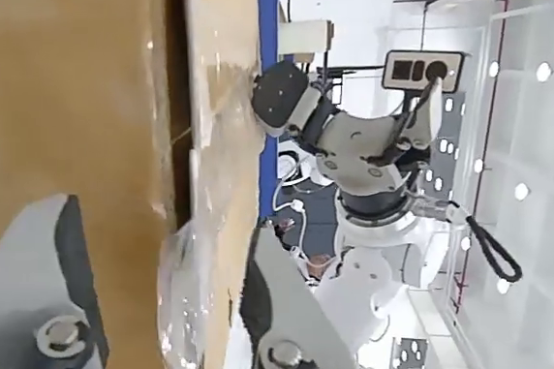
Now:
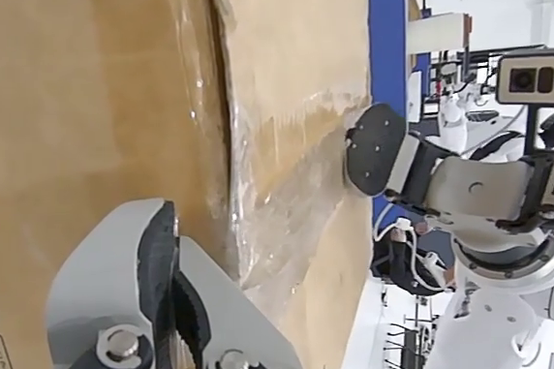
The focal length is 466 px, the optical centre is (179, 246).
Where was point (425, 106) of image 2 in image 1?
hidden
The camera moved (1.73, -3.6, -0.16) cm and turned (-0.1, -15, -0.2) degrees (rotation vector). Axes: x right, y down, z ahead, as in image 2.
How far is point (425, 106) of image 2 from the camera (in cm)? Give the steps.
Same point in image 1: hidden, so can't triangulate
Estimated depth ≈ 250.2 cm
